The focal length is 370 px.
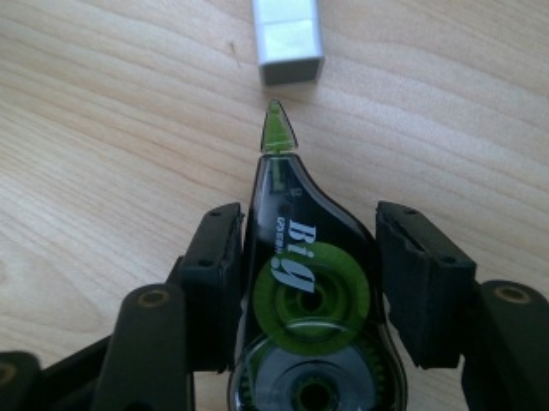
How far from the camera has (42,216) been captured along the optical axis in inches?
4.92

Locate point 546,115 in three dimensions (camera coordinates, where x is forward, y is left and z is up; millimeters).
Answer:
(125, -93, 31)

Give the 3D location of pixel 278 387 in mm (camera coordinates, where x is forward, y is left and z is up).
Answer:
(83, -1, -41)

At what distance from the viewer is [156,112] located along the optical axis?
127 mm

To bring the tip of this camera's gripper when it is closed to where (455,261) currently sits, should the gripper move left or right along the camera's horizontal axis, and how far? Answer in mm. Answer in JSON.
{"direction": "right", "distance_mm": 24}

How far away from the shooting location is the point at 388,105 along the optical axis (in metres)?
0.13

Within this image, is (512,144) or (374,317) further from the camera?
(512,144)

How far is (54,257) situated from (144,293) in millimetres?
74

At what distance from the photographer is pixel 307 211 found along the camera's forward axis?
0.281 feet

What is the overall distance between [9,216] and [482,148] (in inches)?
6.35

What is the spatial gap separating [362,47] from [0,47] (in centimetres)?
12.6

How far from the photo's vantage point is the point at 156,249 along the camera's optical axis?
12.4 cm

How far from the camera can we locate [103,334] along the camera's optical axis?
0.12 metres

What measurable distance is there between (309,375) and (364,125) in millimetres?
81

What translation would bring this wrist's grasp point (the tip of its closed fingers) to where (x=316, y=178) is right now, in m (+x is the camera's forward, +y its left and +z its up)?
(0.012, -0.004, 0.015)

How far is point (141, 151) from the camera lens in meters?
0.13

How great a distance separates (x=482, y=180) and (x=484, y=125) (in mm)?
19

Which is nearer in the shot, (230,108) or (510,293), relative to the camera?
(510,293)

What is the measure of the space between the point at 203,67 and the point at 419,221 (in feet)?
0.29

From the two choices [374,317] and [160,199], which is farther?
[160,199]

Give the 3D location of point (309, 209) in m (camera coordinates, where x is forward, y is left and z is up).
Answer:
(0.086, -0.008, -0.001)

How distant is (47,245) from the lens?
0.12 m

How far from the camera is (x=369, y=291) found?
0.09m

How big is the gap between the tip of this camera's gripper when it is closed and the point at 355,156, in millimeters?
32

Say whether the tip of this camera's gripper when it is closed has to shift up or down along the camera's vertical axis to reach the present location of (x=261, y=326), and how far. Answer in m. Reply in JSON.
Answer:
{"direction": "down", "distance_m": 0.021}
